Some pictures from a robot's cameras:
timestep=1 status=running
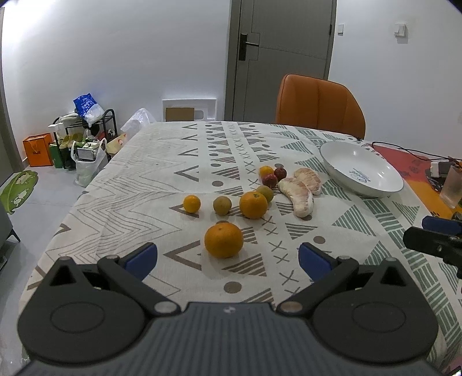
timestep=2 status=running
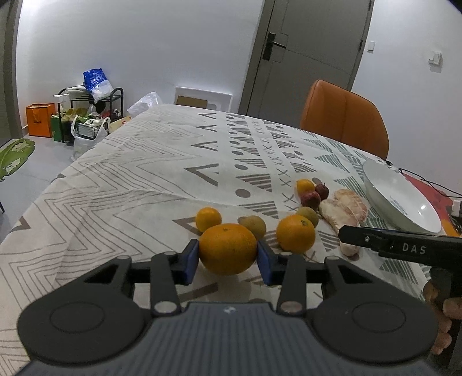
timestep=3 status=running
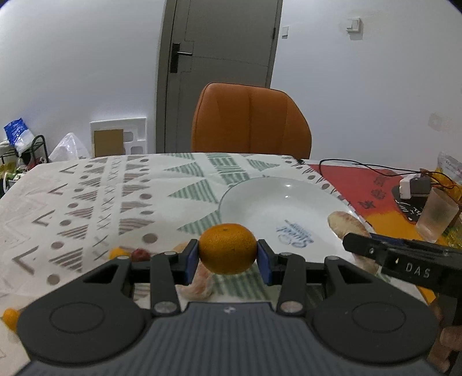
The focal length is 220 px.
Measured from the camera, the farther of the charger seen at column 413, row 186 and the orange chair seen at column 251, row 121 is the orange chair.
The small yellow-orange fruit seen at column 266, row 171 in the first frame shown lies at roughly 37.7 cm from the camera.
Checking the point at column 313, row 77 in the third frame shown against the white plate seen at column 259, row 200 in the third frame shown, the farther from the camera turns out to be the point at column 313, row 77 in the third frame shown.
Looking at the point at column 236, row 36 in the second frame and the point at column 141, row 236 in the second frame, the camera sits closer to the point at column 141, row 236 in the second frame.
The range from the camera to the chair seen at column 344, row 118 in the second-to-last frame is 77.7 cm.
